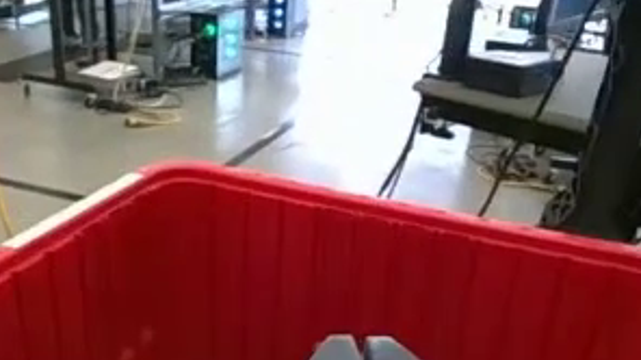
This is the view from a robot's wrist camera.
depth from camera for the point at column 312, row 220

The distance from the camera to the point at column 312, row 220 comes out to 0.56 m.

Roughly how far is the point at column 224, row 118 from the point at column 312, row 220 in the actual scene?

The estimated distance from the point at column 312, row 220 to the point at column 224, row 118 is 3.57 m.

i need the depth for the point at column 245, row 261

Seen from the camera, the point at column 245, row 261 lies at a depth of 0.59 m.

